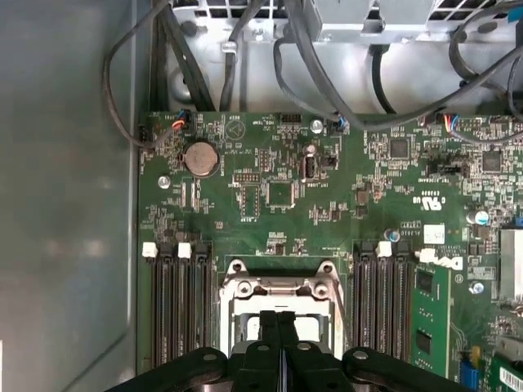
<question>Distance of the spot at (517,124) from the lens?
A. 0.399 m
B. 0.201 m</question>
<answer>B</answer>
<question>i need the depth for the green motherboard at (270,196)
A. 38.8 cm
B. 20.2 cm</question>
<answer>B</answer>
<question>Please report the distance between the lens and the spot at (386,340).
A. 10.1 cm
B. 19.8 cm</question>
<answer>B</answer>
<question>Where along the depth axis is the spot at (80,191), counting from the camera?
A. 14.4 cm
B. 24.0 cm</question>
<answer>A</answer>
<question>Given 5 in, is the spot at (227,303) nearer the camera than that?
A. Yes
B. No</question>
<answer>B</answer>
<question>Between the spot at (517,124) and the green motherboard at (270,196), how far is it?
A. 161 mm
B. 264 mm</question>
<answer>A</answer>
